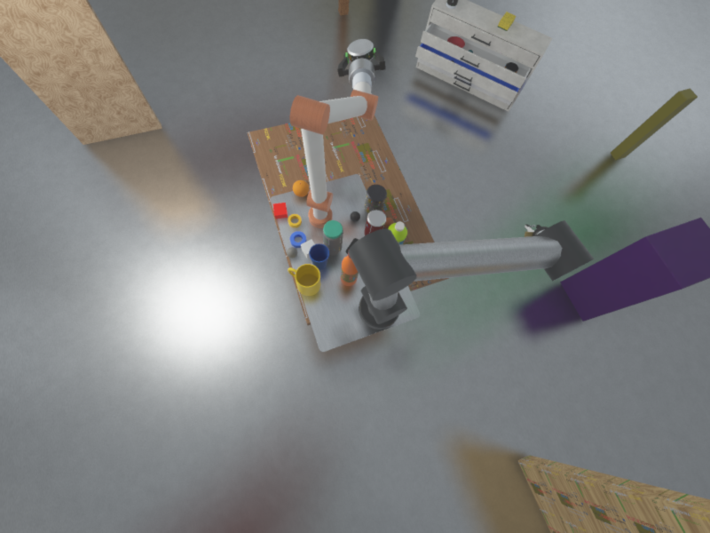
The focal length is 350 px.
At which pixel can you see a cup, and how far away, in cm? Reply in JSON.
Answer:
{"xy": [319, 255], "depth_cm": 127.0}

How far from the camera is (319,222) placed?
1.303 m

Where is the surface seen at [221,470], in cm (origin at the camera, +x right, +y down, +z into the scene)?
(-60.5, 92.2, 160.6)

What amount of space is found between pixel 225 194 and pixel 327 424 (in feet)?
4.618

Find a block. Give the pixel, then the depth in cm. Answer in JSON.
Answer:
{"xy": [280, 210], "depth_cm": 131.9}

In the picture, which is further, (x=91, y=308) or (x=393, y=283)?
(x=91, y=308)

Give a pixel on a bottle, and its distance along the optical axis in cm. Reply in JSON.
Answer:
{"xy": [349, 272], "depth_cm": 113.0}

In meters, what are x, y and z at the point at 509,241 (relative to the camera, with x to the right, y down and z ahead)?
(0.365, -0.060, 0.836)

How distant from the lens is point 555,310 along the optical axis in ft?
6.571

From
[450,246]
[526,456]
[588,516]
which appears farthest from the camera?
[526,456]

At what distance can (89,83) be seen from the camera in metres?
1.861

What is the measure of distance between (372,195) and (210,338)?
45.16 inches

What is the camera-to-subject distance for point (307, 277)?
1.255 m

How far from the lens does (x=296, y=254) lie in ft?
4.150

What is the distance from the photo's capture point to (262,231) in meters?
2.051

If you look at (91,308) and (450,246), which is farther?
(91,308)

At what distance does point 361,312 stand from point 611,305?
1.389 metres

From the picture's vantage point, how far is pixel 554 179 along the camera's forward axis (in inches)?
91.99

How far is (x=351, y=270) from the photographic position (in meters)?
1.123

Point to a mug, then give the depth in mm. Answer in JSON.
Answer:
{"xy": [307, 278], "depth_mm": 1254}

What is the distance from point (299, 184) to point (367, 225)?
31.2cm
